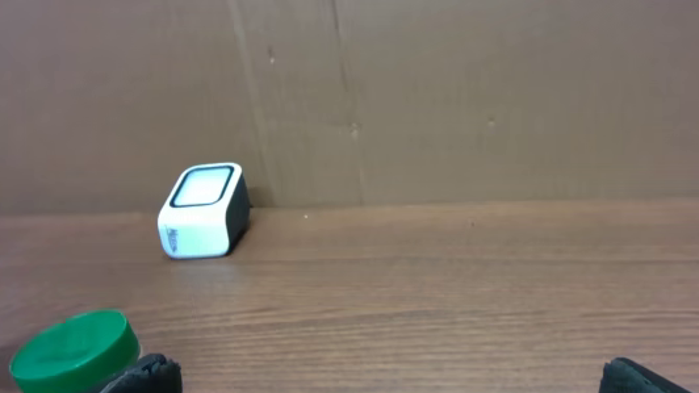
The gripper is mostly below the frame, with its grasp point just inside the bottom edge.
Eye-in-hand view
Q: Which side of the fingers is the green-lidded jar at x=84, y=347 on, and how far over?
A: 205 millimetres left.
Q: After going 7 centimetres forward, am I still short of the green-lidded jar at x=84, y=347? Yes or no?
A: Yes.
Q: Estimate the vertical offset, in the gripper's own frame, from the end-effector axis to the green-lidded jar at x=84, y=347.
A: 118 millimetres down.
